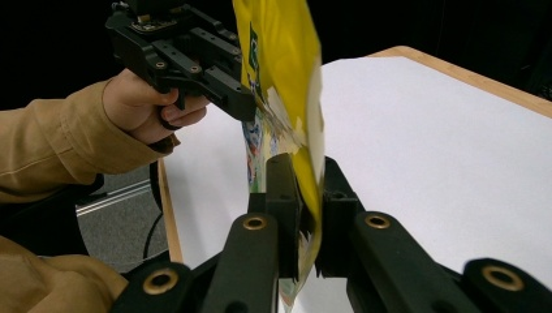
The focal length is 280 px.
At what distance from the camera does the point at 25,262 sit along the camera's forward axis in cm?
28.0

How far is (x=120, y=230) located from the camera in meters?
1.213

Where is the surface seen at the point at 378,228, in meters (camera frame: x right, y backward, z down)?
(0.025, -0.068, 0.018)

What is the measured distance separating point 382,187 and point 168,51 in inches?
10.44

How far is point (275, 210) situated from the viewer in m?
0.077

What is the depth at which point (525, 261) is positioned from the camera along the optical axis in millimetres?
249

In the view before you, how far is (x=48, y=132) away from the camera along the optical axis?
28.4cm

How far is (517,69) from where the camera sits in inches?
51.72

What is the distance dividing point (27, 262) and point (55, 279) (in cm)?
3.7

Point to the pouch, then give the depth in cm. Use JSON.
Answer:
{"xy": [280, 59], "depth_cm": 7.7}

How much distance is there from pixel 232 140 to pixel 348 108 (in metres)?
0.193

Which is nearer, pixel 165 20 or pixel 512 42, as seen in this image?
pixel 165 20

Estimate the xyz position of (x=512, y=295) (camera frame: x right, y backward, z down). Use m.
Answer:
(0.042, -0.050, 0.025)

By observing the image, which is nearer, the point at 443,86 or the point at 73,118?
the point at 73,118

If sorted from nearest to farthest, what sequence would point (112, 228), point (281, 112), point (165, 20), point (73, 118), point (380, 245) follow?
point (380, 245), point (281, 112), point (165, 20), point (73, 118), point (112, 228)

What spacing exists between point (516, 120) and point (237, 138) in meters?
0.394

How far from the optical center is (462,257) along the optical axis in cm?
25.9

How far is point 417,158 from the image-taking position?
0.359m
